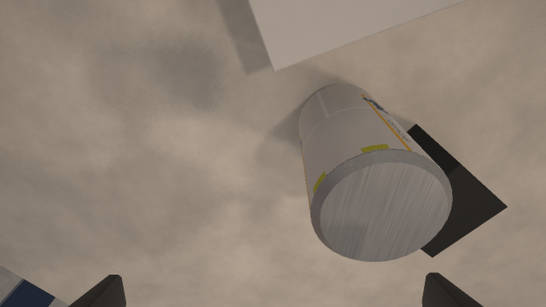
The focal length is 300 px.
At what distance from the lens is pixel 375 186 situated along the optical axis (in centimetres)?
13.0

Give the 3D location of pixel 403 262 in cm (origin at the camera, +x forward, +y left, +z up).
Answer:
(31.7, -13.9, -11.6)

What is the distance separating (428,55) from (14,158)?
0.363 meters

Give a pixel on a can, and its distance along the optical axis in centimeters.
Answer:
(368, 178), 12.9 centimeters

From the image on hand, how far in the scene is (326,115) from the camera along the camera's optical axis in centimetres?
18.3

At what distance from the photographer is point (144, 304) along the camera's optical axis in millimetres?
360

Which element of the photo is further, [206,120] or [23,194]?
[23,194]

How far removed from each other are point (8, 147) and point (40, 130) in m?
0.039

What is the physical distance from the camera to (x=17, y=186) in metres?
0.284

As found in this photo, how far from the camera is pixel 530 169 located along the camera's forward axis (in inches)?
10.32

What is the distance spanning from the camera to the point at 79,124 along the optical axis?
253 millimetres

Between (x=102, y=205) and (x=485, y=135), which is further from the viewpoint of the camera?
(x=102, y=205)

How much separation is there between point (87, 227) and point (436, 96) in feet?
1.149

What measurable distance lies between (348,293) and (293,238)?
0.106m

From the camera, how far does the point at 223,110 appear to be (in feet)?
0.801

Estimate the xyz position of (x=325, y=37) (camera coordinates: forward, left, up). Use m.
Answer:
(0.151, -0.027, 0.059)

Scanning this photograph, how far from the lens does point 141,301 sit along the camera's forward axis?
357 mm

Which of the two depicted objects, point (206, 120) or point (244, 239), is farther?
point (244, 239)
